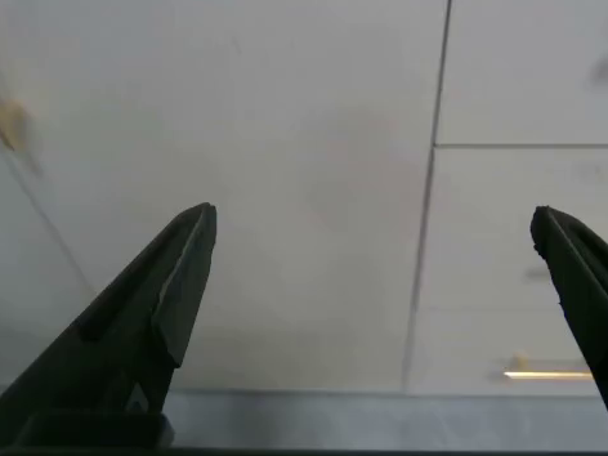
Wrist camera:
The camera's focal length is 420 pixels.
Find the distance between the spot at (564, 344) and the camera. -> Around 66.2cm.
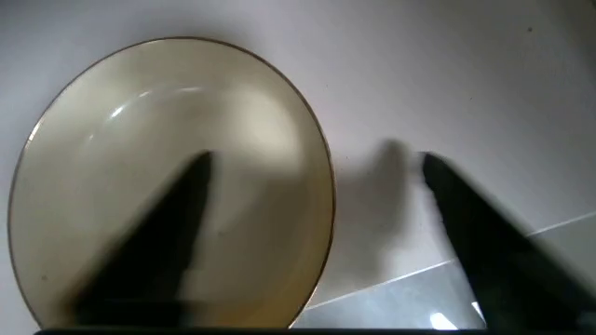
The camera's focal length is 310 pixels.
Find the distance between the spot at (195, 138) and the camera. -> Around 17.2cm.
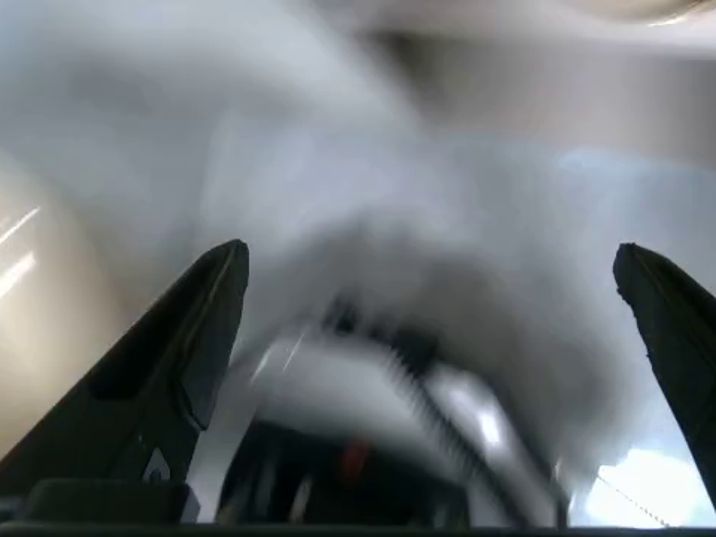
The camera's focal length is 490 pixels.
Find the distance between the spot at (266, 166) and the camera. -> Around 85.5cm.
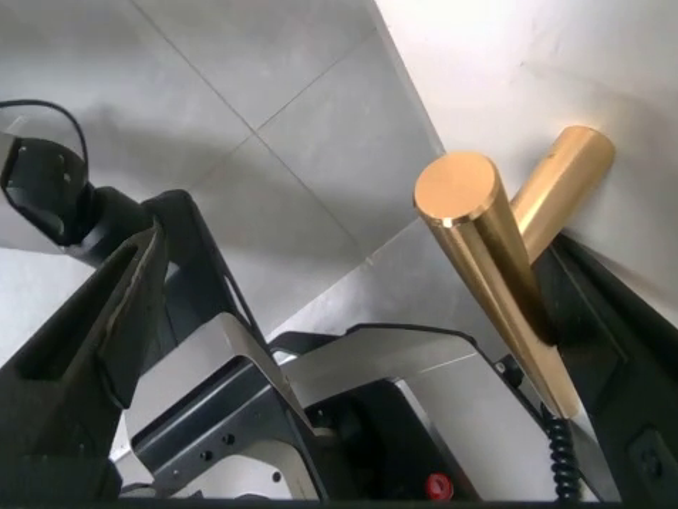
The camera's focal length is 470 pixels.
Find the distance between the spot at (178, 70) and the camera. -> Around 67.8cm.
